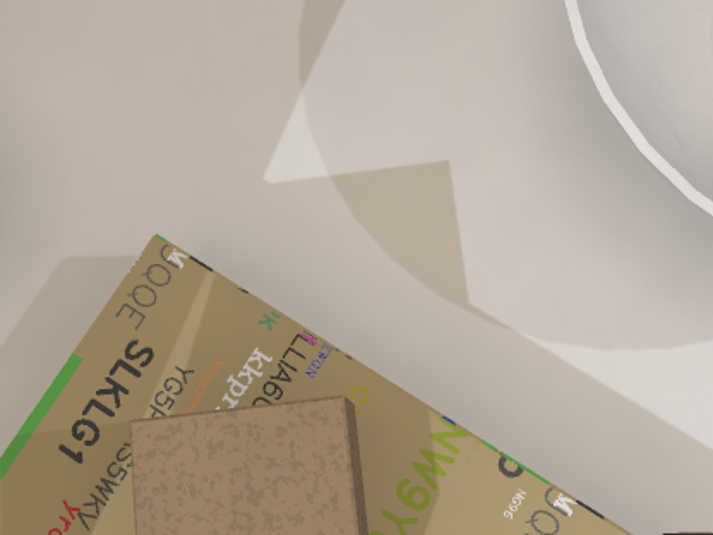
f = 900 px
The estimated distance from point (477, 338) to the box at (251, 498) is 9.7 cm.
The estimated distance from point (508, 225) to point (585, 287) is 3.1 cm.
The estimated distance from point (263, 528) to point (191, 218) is 12.0 cm.
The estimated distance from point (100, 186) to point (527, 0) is 15.7 cm.
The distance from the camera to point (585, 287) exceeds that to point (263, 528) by 6.9 cm.
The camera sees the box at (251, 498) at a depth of 21.6 cm.
